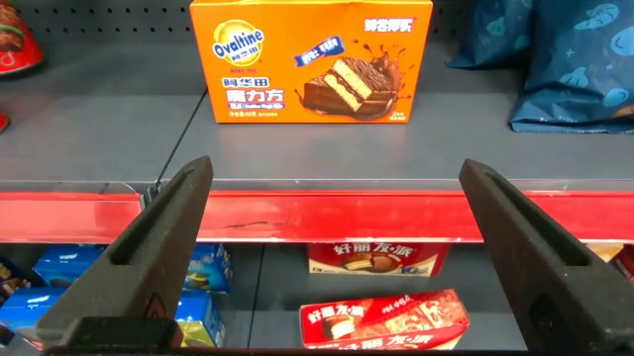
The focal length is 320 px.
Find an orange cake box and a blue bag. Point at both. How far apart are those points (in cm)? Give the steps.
Orange cake box: pixel (311, 60), depth ≈ 27.2 cm
Blue bag: pixel (576, 100), depth ≈ 27.3 cm
Offset in the image plane ≈ 22.8 cm
Depth offset = 27.3 − 27.2 = 0.1 cm
Straight-line distance = √(offset in the image plane² + depth offset²) = √(22.8² + 0.1²) = 22.8 cm
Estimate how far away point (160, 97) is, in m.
0.339
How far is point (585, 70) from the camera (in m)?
0.265
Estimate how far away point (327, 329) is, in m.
0.461
